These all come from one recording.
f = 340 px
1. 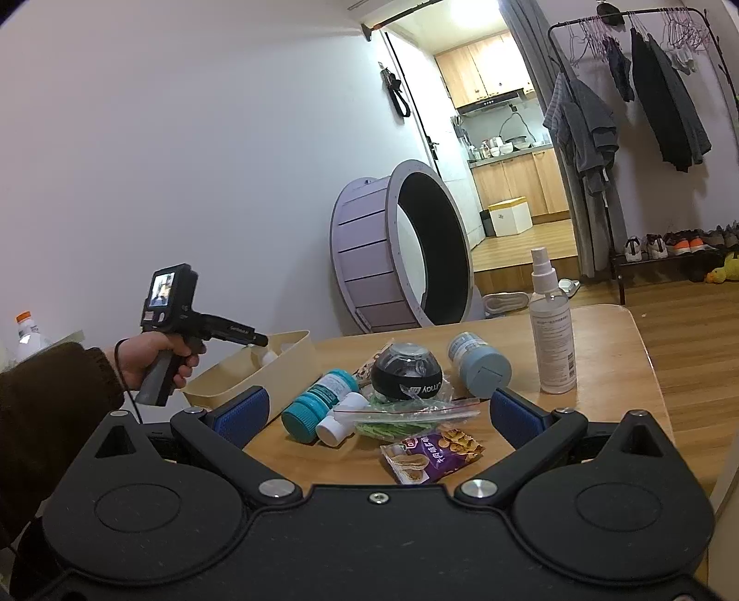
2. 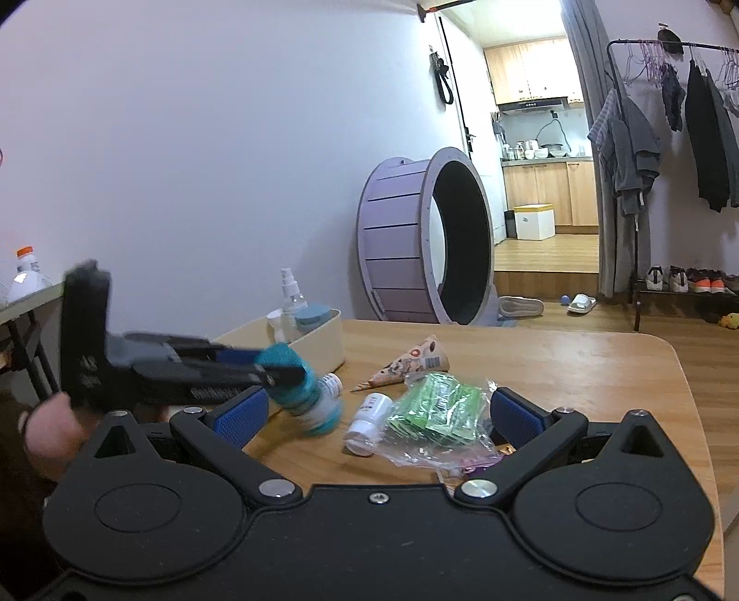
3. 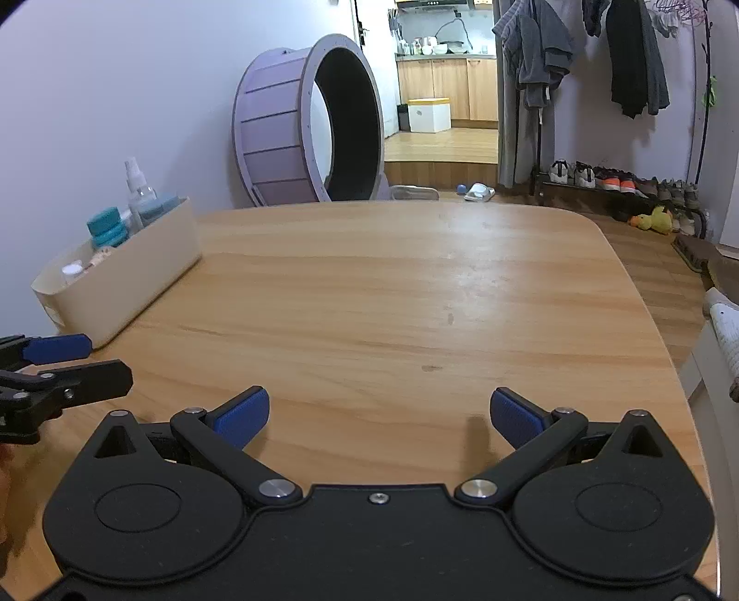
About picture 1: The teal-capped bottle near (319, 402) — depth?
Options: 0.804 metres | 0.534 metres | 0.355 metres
0.355 metres
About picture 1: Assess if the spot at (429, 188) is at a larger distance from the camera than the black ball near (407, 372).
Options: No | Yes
Yes
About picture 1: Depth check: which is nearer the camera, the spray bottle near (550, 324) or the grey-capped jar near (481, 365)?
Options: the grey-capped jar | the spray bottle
the spray bottle
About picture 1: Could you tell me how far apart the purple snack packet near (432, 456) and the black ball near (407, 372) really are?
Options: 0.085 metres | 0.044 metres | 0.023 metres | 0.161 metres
0.085 metres
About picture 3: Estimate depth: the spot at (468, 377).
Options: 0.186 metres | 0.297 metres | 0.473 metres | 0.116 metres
0.186 metres
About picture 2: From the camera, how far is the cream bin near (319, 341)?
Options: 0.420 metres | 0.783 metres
0.420 metres
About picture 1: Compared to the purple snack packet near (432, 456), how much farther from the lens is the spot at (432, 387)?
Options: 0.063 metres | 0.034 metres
0.063 metres
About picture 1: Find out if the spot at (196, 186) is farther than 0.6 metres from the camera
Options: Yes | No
Yes
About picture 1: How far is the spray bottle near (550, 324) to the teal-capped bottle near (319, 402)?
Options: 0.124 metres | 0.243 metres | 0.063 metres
0.243 metres
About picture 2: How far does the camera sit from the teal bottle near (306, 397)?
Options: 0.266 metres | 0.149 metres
0.266 metres
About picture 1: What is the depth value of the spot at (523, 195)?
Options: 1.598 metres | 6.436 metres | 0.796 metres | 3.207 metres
3.207 metres
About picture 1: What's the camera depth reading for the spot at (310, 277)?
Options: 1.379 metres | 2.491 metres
1.379 metres
